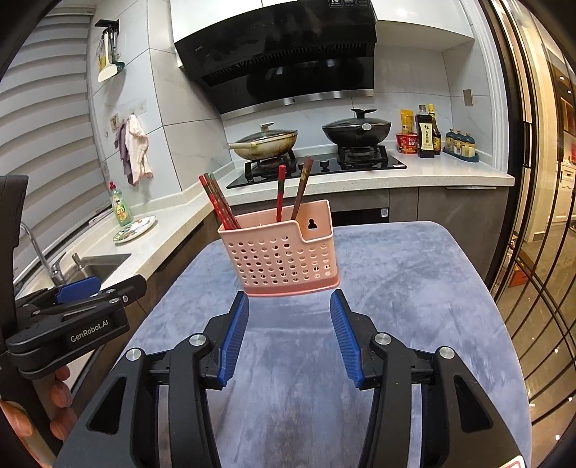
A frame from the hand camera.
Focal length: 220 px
For the stove @ (346, 160) versus the basket, closer to the camera is the basket.
Side to side, the width of the basket is about 7.0 inches.
Going straight from the stove @ (346, 160) to the basket @ (284, 257) covers 29.1 inches.
